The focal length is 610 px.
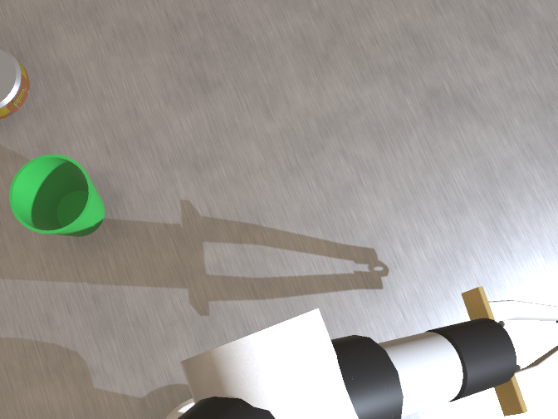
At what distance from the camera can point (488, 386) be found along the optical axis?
44.4 cm

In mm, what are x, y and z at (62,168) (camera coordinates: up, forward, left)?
(43, 646, 228)

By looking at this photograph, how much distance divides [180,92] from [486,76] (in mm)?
380

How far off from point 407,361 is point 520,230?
0.391m

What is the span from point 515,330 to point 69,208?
1.749 ft

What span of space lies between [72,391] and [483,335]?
0.451m

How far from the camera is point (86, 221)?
636mm

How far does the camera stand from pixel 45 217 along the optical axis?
671mm

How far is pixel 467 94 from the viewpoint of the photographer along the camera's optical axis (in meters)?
0.753

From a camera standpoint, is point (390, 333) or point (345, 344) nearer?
point (345, 344)

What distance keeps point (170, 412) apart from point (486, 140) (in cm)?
48.3

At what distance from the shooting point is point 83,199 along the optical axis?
2.325ft

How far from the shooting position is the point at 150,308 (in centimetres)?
69.1

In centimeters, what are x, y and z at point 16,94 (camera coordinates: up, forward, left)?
(13.2, 70.4, 30.1)

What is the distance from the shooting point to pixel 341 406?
1.103ft

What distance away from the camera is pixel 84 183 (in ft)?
2.226

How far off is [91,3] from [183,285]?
0.369 meters

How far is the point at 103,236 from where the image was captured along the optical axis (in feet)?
2.313

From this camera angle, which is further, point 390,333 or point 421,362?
point 390,333

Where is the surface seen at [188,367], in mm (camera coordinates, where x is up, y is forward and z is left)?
(-88, 342, 51)
